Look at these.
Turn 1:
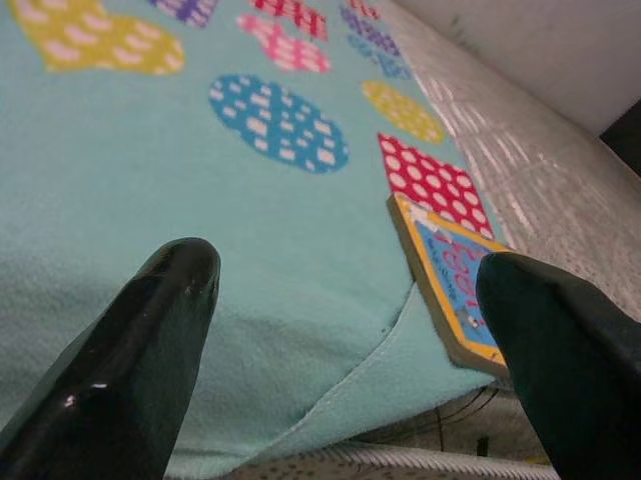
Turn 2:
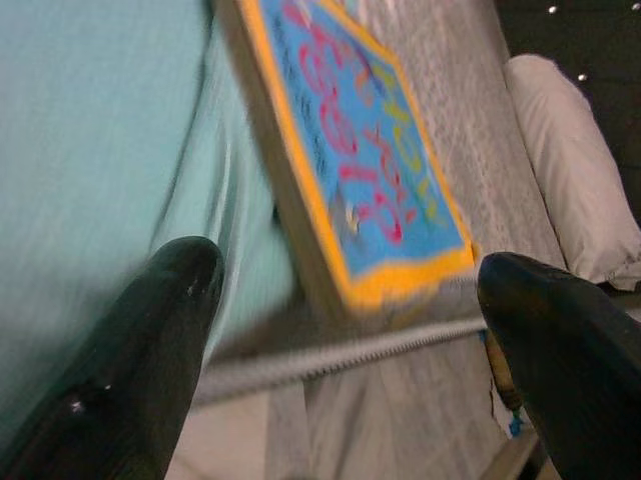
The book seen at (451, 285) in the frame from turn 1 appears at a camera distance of 12 inches.
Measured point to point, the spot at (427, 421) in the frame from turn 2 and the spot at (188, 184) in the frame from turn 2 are 39 inches apart.
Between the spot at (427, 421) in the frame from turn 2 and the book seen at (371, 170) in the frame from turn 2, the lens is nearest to the book seen at (371, 170) in the frame from turn 2.
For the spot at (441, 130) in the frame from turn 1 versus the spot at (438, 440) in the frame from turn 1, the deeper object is the spot at (441, 130) in the frame from turn 1.
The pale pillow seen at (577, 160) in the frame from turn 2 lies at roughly 39 inches from the camera.
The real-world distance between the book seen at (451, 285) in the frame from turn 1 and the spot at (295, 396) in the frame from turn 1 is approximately 6 inches.
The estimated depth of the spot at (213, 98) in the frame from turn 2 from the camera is 5 inches.
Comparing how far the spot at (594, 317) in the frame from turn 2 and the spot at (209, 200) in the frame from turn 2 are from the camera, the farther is the spot at (209, 200) in the frame from turn 2.
